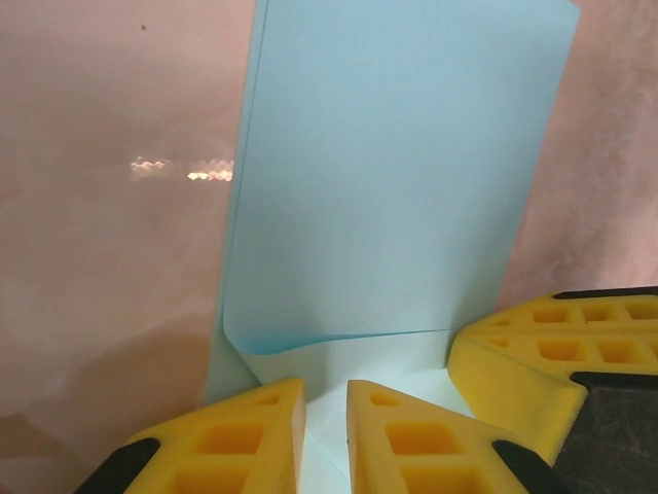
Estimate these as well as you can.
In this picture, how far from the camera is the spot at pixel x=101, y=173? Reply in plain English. The spot at pixel x=101, y=173 has a depth from the camera of 0.062 m.
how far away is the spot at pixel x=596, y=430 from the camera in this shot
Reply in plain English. Looking through the camera, the spot at pixel x=596, y=430 is about 0.082 m away.
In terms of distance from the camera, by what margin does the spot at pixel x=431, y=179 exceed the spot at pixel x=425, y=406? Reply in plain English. Behind the spot at pixel x=425, y=406, at a greater camera distance, sits the spot at pixel x=431, y=179, by 0.028 m.
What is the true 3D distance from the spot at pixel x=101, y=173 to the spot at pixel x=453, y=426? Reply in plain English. Between the spot at pixel x=101, y=173 and the spot at pixel x=453, y=426, the distance is 0.070 m.
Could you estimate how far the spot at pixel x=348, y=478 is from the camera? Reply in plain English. The spot at pixel x=348, y=478 is at a depth of 0.113 m.
